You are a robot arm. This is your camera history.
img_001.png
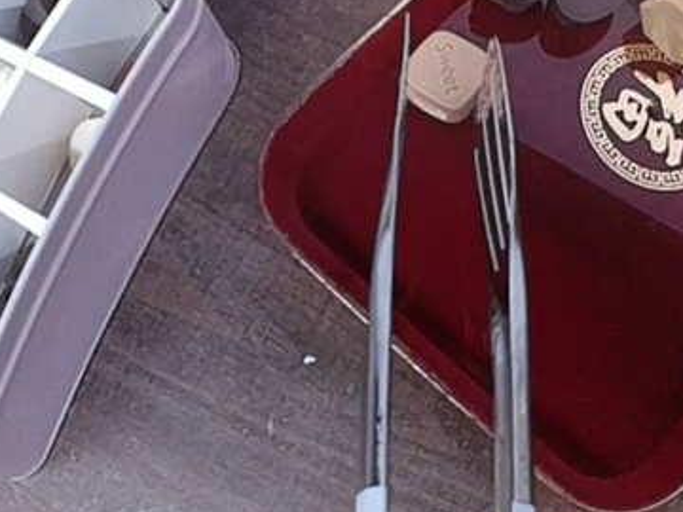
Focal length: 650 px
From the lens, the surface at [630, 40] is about 21 cm away.
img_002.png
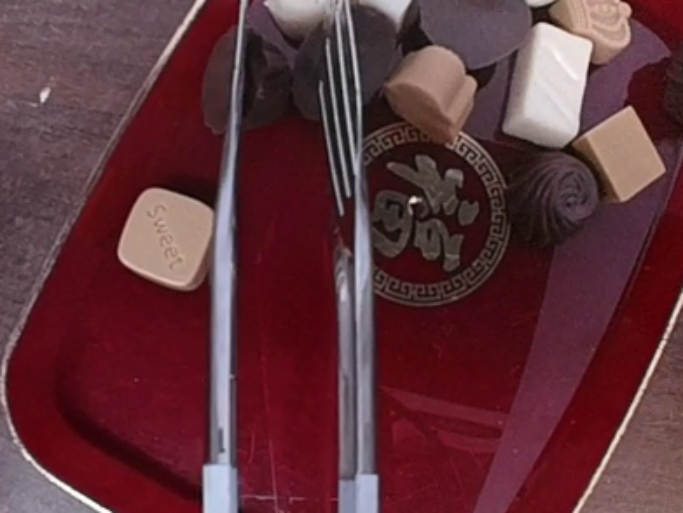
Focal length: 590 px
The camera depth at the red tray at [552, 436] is 17 cm.
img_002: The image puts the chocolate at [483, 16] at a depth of 16 cm.
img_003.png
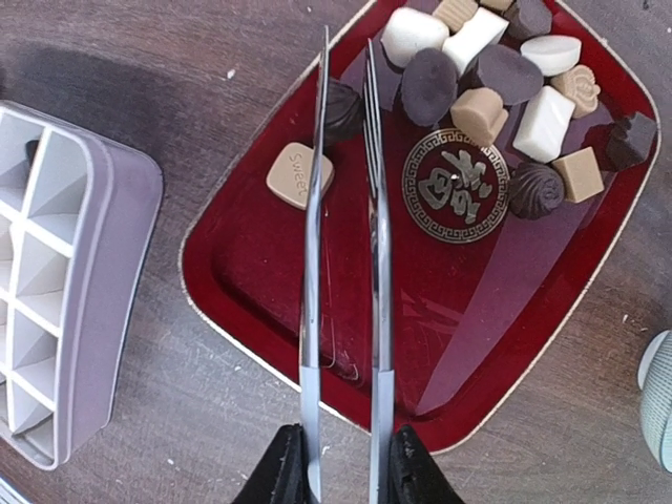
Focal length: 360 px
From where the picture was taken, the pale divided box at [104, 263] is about 13 cm away.
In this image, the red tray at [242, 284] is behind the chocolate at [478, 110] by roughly 3 cm.
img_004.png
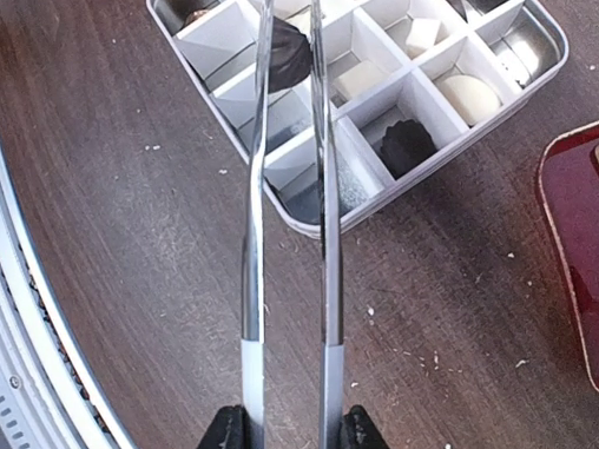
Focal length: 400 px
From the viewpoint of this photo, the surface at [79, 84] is 26 cm away.
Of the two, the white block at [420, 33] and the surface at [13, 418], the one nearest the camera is the white block at [420, 33].
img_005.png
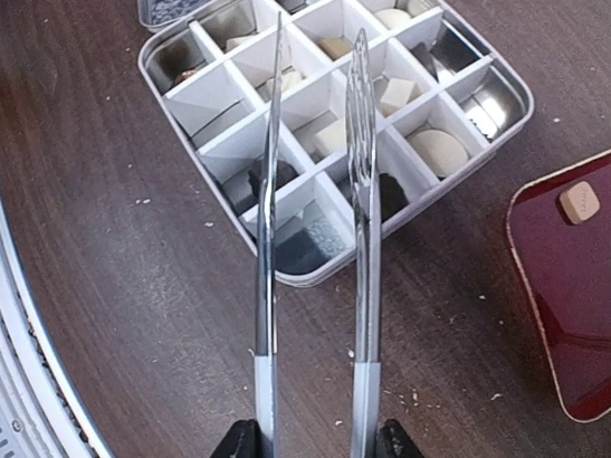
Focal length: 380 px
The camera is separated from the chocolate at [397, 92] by 21 cm.
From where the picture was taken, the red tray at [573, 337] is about 21 cm away.
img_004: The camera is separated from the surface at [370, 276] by 23 cm.
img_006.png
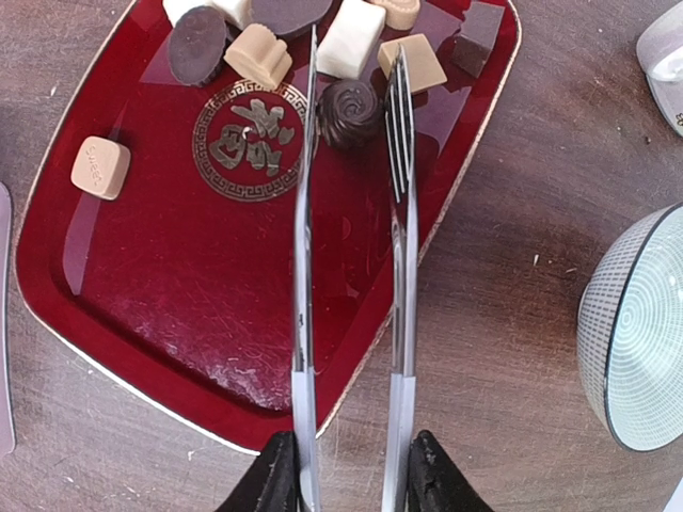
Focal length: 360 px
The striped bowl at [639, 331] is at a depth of 15 cm.
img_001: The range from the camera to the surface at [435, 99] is 20 cm.
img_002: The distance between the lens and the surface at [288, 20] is 16 cm.
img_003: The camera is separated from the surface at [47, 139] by 11 cm.
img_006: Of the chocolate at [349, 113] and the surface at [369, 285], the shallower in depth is the chocolate at [349, 113].
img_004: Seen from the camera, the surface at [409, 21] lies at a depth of 21 cm.
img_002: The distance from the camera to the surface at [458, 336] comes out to 17 cm.
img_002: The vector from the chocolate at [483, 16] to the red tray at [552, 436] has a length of 13 cm.
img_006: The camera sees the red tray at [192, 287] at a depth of 15 cm.
